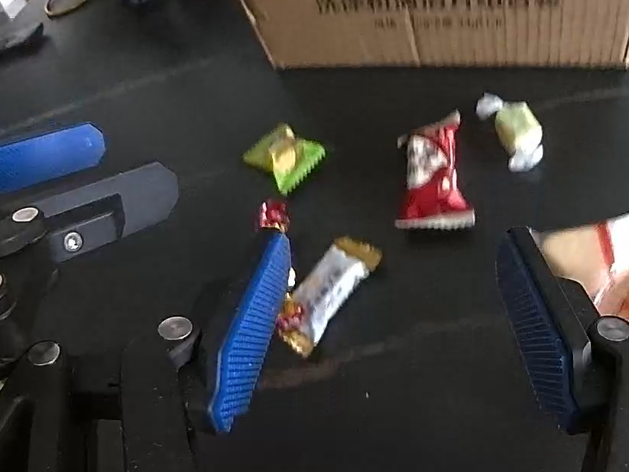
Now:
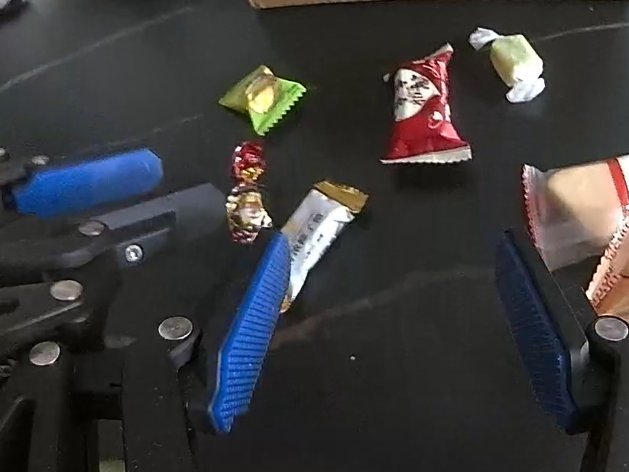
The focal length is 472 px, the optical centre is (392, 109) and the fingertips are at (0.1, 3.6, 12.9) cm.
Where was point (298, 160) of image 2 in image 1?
[319, 219]
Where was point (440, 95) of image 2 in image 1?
[448, 162]
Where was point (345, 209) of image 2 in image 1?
[362, 265]
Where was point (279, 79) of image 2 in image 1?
[300, 141]
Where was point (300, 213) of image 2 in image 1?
[321, 267]
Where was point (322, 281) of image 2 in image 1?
[339, 328]
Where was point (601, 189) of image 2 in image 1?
[589, 250]
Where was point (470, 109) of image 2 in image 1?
[475, 176]
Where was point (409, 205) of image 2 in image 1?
[419, 262]
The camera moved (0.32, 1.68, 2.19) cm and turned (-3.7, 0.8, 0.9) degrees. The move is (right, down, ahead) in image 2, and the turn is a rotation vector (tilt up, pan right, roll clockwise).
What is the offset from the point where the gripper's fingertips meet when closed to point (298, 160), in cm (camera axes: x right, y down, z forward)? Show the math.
Match in image 1: (319, 219)
Lens distortion: too large to triangulate
Depth ~ 21.2 cm
Right of the camera = (x - centre x) * depth / focal length = (298 - 392) * 21.2 / 472 = -4.2 cm
Down from the camera = (y - centre y) * depth / focal length = (160 - 109) * 21.2 / 472 = 2.3 cm
From the fingertips = (right, down, depth) - fingertips = (-4.2, 2.3, 21.2) - (0.1, 3.6, 12.9) = (-4.3, -1.3, 8.3) cm
If I closed now, would that point be between the fingertips? no
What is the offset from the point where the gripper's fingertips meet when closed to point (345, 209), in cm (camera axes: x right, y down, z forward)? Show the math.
Match in image 1: (362, 265)
Lens distortion: too large to triangulate
Depth ~ 18.0 cm
Right of the camera = (x - centre x) * depth / focal length = (345 - 392) * 18.0 / 472 = -1.8 cm
Down from the camera = (y - centre y) * depth / focal length = (209 - 109) * 18.0 / 472 = 3.8 cm
From the fingertips = (right, down, depth) - fingertips = (-1.8, 3.8, 18.0) - (0.1, 3.6, 12.9) = (-1.9, 0.2, 5.1) cm
If I closed now, would that point be between the fingertips? no
